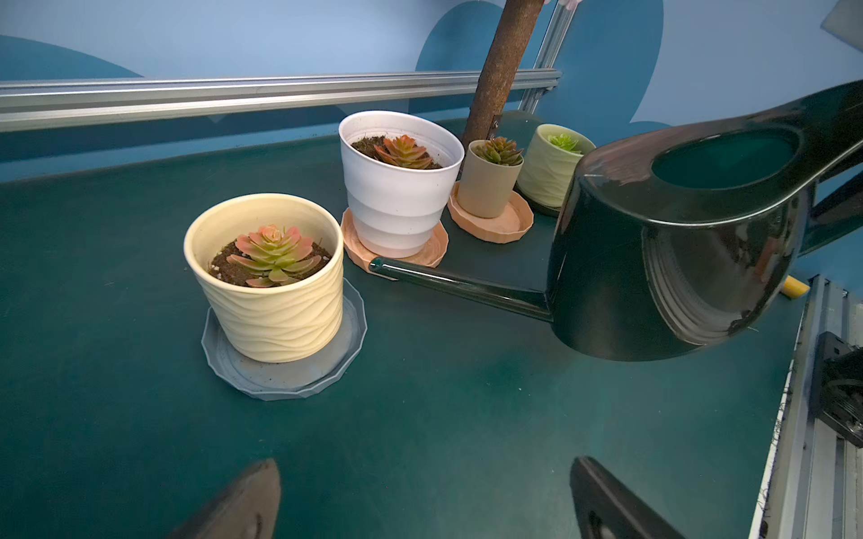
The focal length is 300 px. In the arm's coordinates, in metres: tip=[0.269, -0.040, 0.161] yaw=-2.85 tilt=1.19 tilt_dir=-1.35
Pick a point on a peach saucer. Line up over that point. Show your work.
Peach saucer: at (360, 254)
Spot straight below the gripper: (386, 519)
Gap right in the picture ~ -0.052 m
Gap up in the picture ~ 0.234 m
Picture right, in the arm's axes = (cos(yaw), sin(yaw)) = (cos(-2.85), sin(-2.85)) = (-0.958, -0.287)
Picture up, in the arm's axes = (-sin(yaw), cos(yaw)) = (0.287, -0.958)
Move = gap right * picture right + gap up * picture up = -0.052 * (-0.958, -0.287) + 0.234 * (0.287, -0.958) = (0.117, -0.209) m
New position = tip + move = (0.269, -0.040) + (0.117, -0.209) = (0.386, -0.249) m
Distance to move = sqrt(0.117**2 + (-0.209)**2) = 0.240 m
Already lined up (within 0.02 m)? 0.240 >= 0.02, so no
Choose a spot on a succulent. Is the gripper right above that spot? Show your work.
Succulent: at (273, 254)
Spot straight below the gripper: (386, 519)
Gap right in the picture ~ -0.107 m
Gap up in the picture ~ 0.145 m
Picture right, in the arm's axes = (cos(yaw), sin(yaw)) = (cos(-2.85), sin(-2.85)) = (-0.958, -0.287)
Picture up, in the arm's axes = (-sin(yaw), cos(yaw)) = (0.287, -0.958)
Move = gap right * picture right + gap up * picture up = -0.107 * (-0.958, -0.287) + 0.145 * (0.287, -0.958) = (0.144, -0.108) m
New position = tip + move = (0.269, -0.040) + (0.144, -0.108) = (0.413, -0.148) m
Distance to move = sqrt(0.144**2 + (-0.108)**2) = 0.180 m
Lined up (within 0.02 m)? 0.180 >= 0.02, so no
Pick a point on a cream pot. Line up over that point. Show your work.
Cream pot: at (275, 308)
Spot straight below the gripper: (386, 519)
Gap right in the picture ~ -0.092 m
Gap up in the picture ~ 0.102 m
Picture right, in the arm's axes = (cos(yaw), sin(yaw)) = (cos(-2.85), sin(-2.85)) = (-0.958, -0.287)
Picture up, in the arm's axes = (-sin(yaw), cos(yaw)) = (0.287, -0.958)
Move = gap right * picture right + gap up * picture up = -0.092 * (-0.958, -0.287) + 0.102 * (0.287, -0.958) = (0.117, -0.071) m
New position = tip + move = (0.269, -0.040) + (0.117, -0.071) = (0.386, -0.111) m
Distance to move = sqrt(0.117**2 + (-0.071)**2) = 0.137 m
Already lined up (within 0.02 m)? 0.137 >= 0.02, so no
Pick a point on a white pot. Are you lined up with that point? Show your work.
White pot: at (396, 209)
Spot straight below the gripper: (386, 519)
Gap right in the picture ~ -0.016 m, after correcting for the viewing angle (in raw pixels, the point is right of the landing spot)
Gap up in the picture ~ 0.231 m
Picture right, in the arm's axes = (cos(yaw), sin(yaw)) = (cos(-2.85), sin(-2.85)) = (-0.958, -0.287)
Picture up, in the arm's axes = (-sin(yaw), cos(yaw)) = (0.287, -0.958)
Move = gap right * picture right + gap up * picture up = -0.016 * (-0.958, -0.287) + 0.231 * (0.287, -0.958) = (0.082, -0.217) m
New position = tip + move = (0.269, -0.040) + (0.082, -0.217) = (0.351, -0.257) m
Distance to move = sqrt(0.082**2 + (-0.217)**2) = 0.232 m
Lined up (within 0.02 m)? 0.232 >= 0.02, so no
